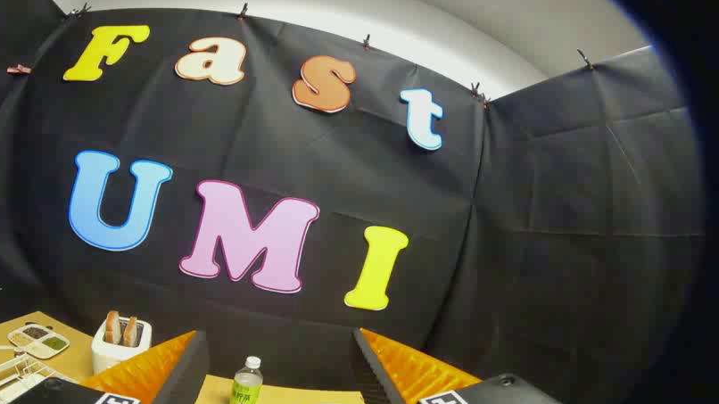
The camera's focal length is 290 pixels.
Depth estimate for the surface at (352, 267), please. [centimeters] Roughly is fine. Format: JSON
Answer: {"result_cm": 86}
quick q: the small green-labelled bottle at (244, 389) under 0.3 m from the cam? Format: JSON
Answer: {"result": false}
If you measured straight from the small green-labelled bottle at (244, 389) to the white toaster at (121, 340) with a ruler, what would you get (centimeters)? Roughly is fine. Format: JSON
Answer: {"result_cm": 29}
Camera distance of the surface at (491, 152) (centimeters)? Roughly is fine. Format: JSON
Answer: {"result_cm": 111}
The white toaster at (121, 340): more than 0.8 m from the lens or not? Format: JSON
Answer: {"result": false}
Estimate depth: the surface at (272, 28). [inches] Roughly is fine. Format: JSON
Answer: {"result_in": 33}
